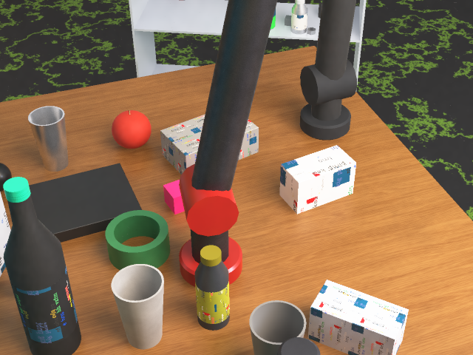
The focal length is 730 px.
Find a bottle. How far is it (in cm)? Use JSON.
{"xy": [212, 289], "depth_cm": 104.4}
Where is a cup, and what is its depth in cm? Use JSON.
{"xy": [50, 136], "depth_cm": 135.0}
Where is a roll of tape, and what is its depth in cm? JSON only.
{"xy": [134, 228], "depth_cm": 125.2}
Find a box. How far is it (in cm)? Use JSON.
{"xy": [83, 201], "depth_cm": 130.2}
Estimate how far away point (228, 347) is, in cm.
107.4
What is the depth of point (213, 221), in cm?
108.3
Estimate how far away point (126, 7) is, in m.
3.784
